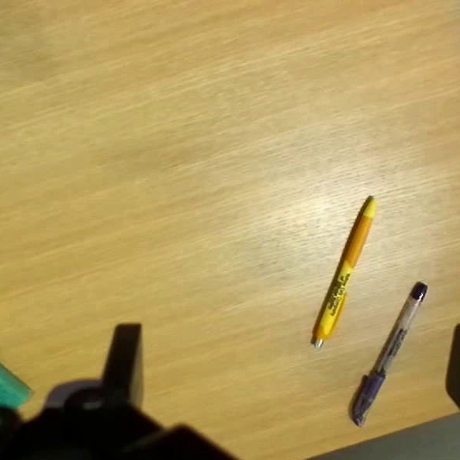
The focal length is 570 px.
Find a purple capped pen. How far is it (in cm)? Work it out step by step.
Position in the image: (389, 352)
Opposite edges: (352, 421), (422, 283)
Size in pixels = sqrt((422 - 352)^2 + (421 - 283)^2) = 155 px
Physical size ≈ 14.2 cm
Distance = focal length * physical size / size in pixels = 570 * 14.2 / 155 = 52.2 cm
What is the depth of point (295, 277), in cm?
49.1
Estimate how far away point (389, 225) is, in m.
0.483
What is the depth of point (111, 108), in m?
0.438
